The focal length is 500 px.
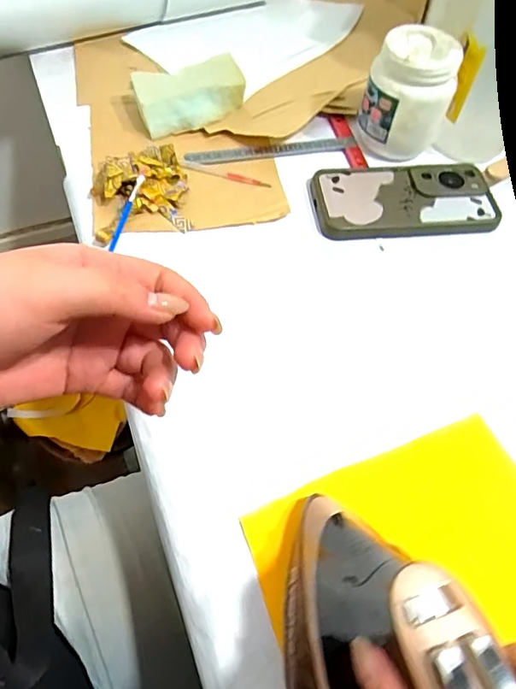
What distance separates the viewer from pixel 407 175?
1.517ft

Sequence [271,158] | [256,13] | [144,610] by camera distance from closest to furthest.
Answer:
1. [144,610]
2. [271,158]
3. [256,13]

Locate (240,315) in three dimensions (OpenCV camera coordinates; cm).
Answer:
(-1.6, -2.6, 44.7)

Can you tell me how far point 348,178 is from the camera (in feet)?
1.508

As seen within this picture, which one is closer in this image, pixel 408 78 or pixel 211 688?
pixel 211 688

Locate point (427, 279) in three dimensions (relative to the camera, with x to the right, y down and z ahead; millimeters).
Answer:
(154, -58, 453)

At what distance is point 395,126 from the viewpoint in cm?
45.1

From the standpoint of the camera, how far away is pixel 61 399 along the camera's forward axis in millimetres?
800

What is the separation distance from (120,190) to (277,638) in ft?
1.161

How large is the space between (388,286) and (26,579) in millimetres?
376

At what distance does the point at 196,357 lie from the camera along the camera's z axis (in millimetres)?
234

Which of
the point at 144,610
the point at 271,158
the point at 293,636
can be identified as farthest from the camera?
the point at 271,158

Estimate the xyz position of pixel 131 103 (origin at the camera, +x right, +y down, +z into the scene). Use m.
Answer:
(-0.128, -0.245, 0.510)

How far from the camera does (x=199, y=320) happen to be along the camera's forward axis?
239 millimetres

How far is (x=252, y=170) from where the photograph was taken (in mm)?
473

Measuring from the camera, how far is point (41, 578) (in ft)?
1.290

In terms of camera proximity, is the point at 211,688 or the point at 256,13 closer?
the point at 211,688

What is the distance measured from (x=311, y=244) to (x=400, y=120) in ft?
0.455

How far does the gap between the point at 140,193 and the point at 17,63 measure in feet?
0.964

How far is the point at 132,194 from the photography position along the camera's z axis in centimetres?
42.7

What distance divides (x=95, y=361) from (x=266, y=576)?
0.520 feet

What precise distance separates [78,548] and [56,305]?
0.922 feet

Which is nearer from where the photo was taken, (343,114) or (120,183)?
(120,183)
